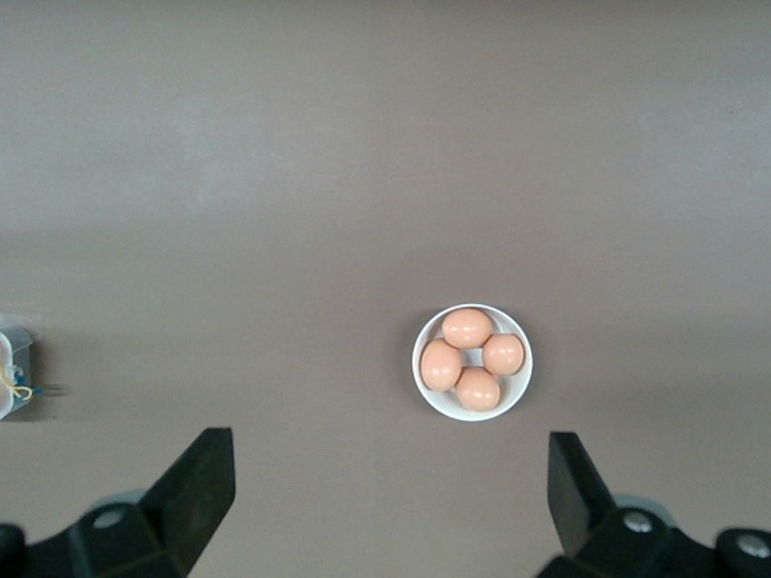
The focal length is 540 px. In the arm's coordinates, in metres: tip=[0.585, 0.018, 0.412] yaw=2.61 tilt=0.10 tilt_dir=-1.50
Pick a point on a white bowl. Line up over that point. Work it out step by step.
White bowl: at (445, 401)
Going straight down, the gripper lands at: (439, 290)
Error right in the image: about 0.006 m
Error up in the image: about -0.109 m
Image right, in the arm's axes = (cos(yaw), sin(yaw)) = (cos(2.61), sin(2.61)) = (-0.862, 0.507)
Image up, in the arm's axes = (-sin(yaw), cos(yaw)) = (-0.507, -0.862)
Move = error right * image right + error up * image up = 0.006 * (-0.862, 0.507) + (-0.109) * (-0.507, -0.862) = (0.050, 0.097) m
Target = tip + move = (0.585, 0.018) + (0.050, 0.097) = (0.635, 0.115) m
Distance to move = sqrt(0.050^2 + 0.097^2) = 0.109 m
Lined up already (within 0.02 m)? 0.109 >= 0.02, so no
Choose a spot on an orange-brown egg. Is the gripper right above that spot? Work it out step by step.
Orange-brown egg: at (478, 390)
Going straight down, the gripper lands at: (439, 290)
Error right in the image: about 0.039 m
Error up in the image: about -0.094 m
Image right, in the arm's axes = (cos(yaw), sin(yaw)) = (cos(2.61), sin(2.61)) = (-0.862, 0.507)
Image up, in the arm's axes = (-sin(yaw), cos(yaw)) = (-0.507, -0.862)
Move = error right * image right + error up * image up = 0.039 * (-0.862, 0.507) + (-0.094) * (-0.507, -0.862) = (0.014, 0.101) m
Target = tip + move = (0.585, 0.018) + (0.014, 0.101) = (0.599, 0.119) m
Distance to move = sqrt(0.014^2 + 0.101^2) = 0.102 m
Lined up (within 0.02 m)? 0.102 >= 0.02, so no
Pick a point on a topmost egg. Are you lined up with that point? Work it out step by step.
Topmost egg: at (465, 325)
Going straight down, the gripper lands at: (439, 290)
Error right in the image: about 0.028 m
Error up in the image: about -0.030 m
Image right, in the arm's axes = (cos(yaw), sin(yaw)) = (cos(2.61), sin(2.61)) = (-0.862, 0.507)
Image up, in the arm's axes = (-sin(yaw), cos(yaw)) = (-0.507, -0.862)
Move = error right * image right + error up * image up = 0.028 * (-0.862, 0.507) + (-0.030) * (-0.507, -0.862) = (-0.009, 0.040) m
Target = tip + move = (0.585, 0.018) + (-0.009, 0.040) = (0.576, 0.058) m
Distance to move = sqrt((-0.009)^2 + 0.040^2) = 0.041 m
Lined up (within 0.02 m)? 0.041 >= 0.02, so no
